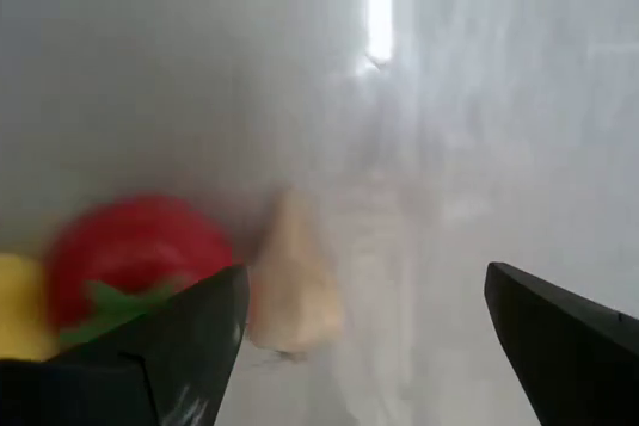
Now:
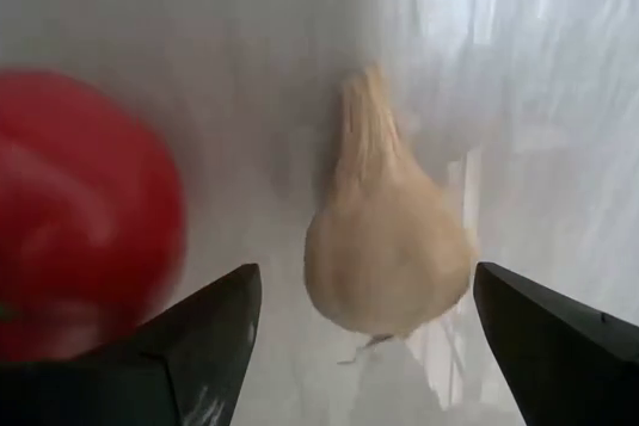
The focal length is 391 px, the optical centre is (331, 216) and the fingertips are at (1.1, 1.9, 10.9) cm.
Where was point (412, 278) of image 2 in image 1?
[289, 315]
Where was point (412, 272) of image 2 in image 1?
[289, 312]
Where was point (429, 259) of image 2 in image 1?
[298, 303]
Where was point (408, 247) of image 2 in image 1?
[288, 295]
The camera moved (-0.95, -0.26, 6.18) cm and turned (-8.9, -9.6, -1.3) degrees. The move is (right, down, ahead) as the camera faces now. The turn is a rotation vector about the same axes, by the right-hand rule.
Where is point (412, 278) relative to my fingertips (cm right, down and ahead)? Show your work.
Match in image 1: (289, 315)
Lens distortion: small
With the camera's turn undone = (289, 315) rotated by (8.9, 9.6, 1.3) degrees = (354, 252)
Disparity in x = 354 - 412 = -58 px
Pixels from centre = 354 - 331 = 23 px
Depth = (focal length · move right - pixels from centre · move ahead) / disparity = (391 · (-0.95) - 23 · 6.18) / (-58) = (-371.45 - 142.14) / (-58) = -513.59 / (-58) = 8.9 cm
Right of the camera = (x - centre x) · depth / focal length = (412 - 331) · 8.9 / 391 = 1.8 cm
Down from the camera = (y - centre y) · depth / focal length = (278 - 216) · 8.9 / 391 = 1.4 cm
From the fingertips = (right, down, depth) - fingertips = (1.8, 1.4, 8.9) - (1.1, 1.9, 10.9) = (0.7, -0.5, -2.0) cm
Between the fingers? maybe
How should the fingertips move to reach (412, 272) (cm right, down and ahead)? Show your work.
Match in image 1: (289, 312)
Lens distortion: small
With the camera's turn undone = (289, 312) rotated by (8.9, 9.6, 1.3) degrees = (354, 249)
Disparity in x = 354 - 412 = -58 px
Pixels from centre = 354 - 331 = 23 px
Depth = (focal length · move right - pixels from centre · move ahead) / disparity = (391 · (-0.95) - 23 · 6.18) / (-58) = (-371.45 - 142.14) / (-58) = -513.59 / (-58) = 8.9 cm
Right of the camera = (x - centre x) · depth / focal length = (412 - 331) · 8.9 / 391 = 1.8 cm
Down from the camera = (y - centre y) · depth / focal length = (272 - 216) · 8.9 / 391 = 1.3 cm
From the fingertips = (right, down, depth) - fingertips = (1.8, 1.3, 8.9) - (1.1, 1.9, 10.9) = (0.7, -0.6, -2.0) cm
Between the fingers? maybe
